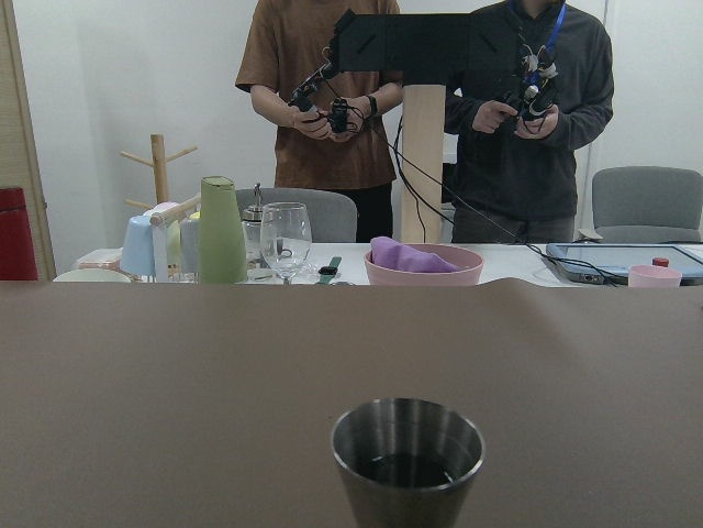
Query: how far is the surface at column 54, row 20 from the surface at column 309, row 172 in real life
Report lengths in m.
Result: My estimate is 1.651m.
Query: what's the real distance the surface at column 382, row 50 to the surface at column 202, row 398
Report lengths in m.
Result: Somewhere around 0.984m.
Query: How far does the camera sit from the surface at column 202, row 398? Report lengths in m.
Result: Roughly 0.405m.
Query: Tell me which of the surface at column 457, row 65 and the surface at column 319, row 215 is more distant from the lens.
Result: The surface at column 319, row 215, it's more distant.
Query: Which object, the surface at column 309, row 172 or the surface at column 54, row 20, has more distance to the camera?
Result: The surface at column 54, row 20 sits farther back.
Query: What depth does the camera see the surface at column 382, row 50 at? Report lengths in m.
Result: Close to 1.163m.
Query: Where along the depth axis is the surface at column 508, row 432, counting from the camera? Report lengths in m.
Result: The depth is 0.359m.
Query: The surface at column 319, row 215 to the surface at column 457, row 65, how far? Report lengths in m.
Result: They're about 0.514m apart.
